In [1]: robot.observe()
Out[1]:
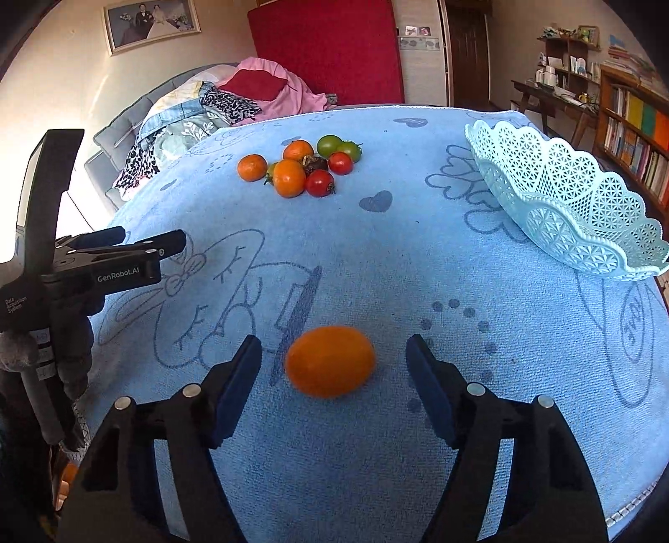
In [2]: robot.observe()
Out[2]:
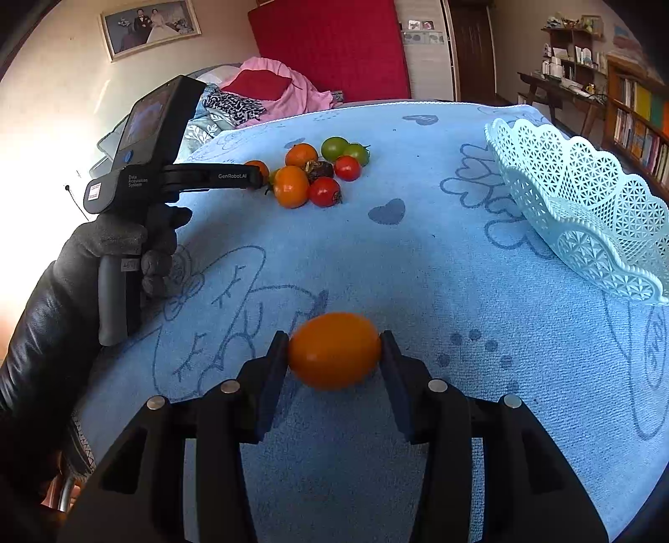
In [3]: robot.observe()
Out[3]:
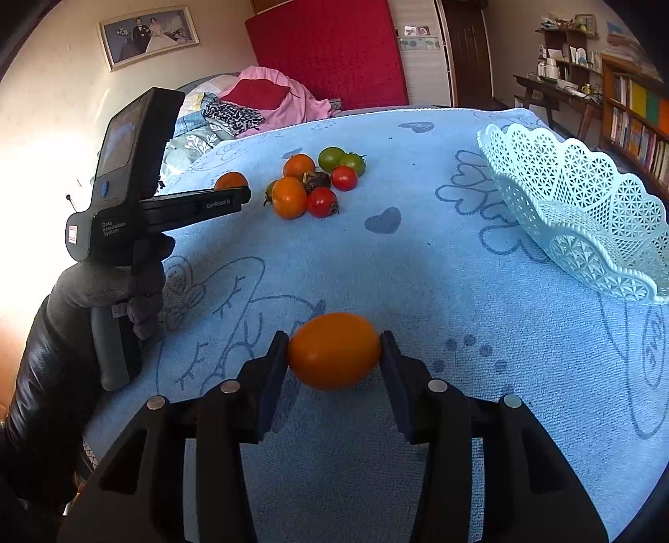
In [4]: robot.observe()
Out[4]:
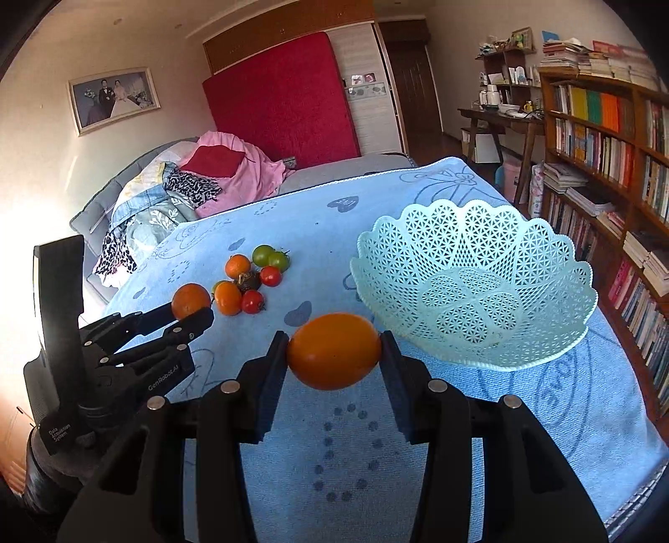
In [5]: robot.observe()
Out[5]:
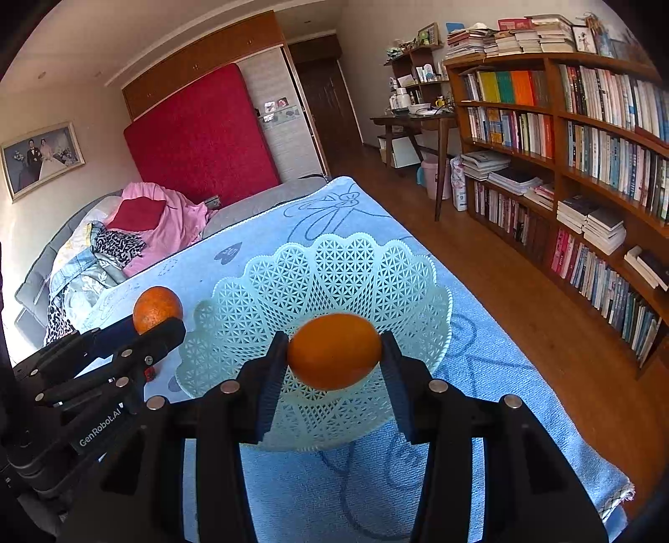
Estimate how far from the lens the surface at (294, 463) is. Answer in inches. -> 5.7
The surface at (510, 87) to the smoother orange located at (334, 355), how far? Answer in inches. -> 61.3
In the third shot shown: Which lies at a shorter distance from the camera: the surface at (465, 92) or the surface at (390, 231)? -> surface at (390, 231)
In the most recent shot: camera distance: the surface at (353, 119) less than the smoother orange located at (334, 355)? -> No.
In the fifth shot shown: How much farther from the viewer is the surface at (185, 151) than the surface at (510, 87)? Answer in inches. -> 69.5
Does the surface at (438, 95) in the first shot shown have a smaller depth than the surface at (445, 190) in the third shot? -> No.
